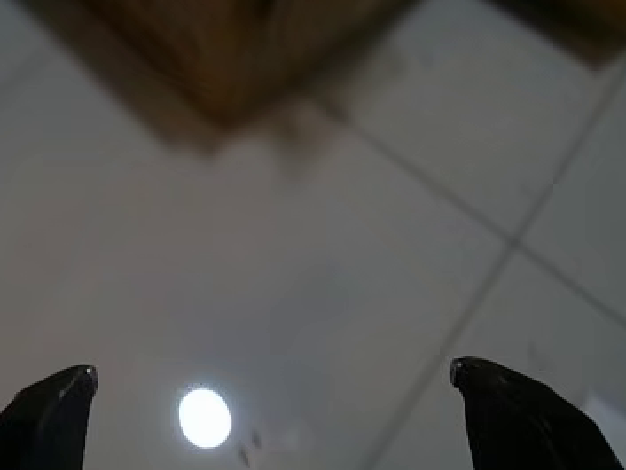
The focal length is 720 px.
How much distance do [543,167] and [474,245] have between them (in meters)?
0.143

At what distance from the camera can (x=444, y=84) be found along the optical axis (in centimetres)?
91.6

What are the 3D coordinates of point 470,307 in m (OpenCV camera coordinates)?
(0.167, 0.079, 0.811)

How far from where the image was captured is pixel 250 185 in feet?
2.646

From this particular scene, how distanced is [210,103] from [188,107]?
33 millimetres

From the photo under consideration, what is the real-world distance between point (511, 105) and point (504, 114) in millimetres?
17

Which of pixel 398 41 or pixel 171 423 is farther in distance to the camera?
pixel 398 41

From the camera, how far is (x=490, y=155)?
0.892 meters

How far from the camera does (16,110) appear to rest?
0.771m

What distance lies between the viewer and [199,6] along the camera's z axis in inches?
27.20

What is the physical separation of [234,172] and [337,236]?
134mm

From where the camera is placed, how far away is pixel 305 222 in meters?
0.805

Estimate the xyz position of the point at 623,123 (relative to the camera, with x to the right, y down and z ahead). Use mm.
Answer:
(378, -137, 959)

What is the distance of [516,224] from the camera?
86.4cm

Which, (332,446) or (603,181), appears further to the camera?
(603,181)

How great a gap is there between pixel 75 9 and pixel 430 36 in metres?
0.438

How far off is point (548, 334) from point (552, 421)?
0.767 meters

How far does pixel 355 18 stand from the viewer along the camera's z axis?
822mm

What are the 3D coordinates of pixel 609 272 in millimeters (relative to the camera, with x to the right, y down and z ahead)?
(330, 43, 869)

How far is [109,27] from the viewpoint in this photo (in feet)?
2.742
